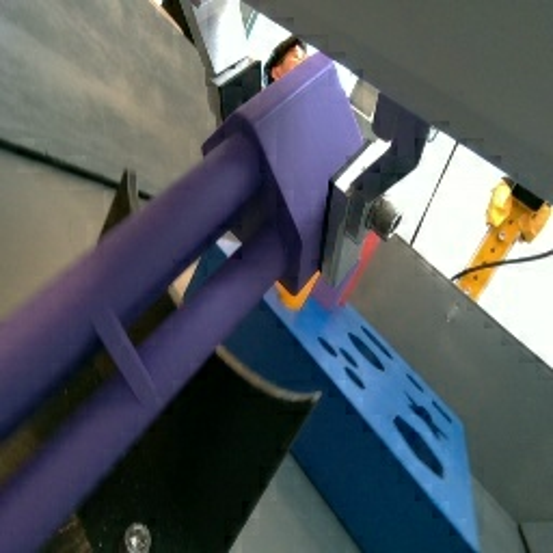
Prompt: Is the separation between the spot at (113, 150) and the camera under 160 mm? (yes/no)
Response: No.

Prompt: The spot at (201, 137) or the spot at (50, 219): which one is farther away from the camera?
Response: The spot at (201, 137).

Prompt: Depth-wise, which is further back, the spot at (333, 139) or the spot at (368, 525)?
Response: The spot at (368, 525).

